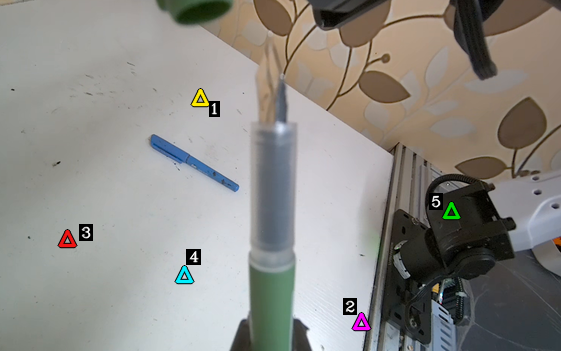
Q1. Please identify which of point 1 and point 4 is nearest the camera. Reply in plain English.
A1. Out of point 1 and point 4, closest to the camera is point 4.

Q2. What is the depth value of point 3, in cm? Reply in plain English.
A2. From the lens, point 3 is about 24.7 cm away.

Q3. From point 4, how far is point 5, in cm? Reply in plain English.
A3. Straight-line distance, point 4 to point 5: 33.0 cm.

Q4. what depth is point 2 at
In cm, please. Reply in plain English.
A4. The camera is separated from point 2 by 31.8 cm.

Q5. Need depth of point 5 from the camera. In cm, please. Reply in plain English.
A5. In this image, the depth of point 5 is roughly 32.2 cm.

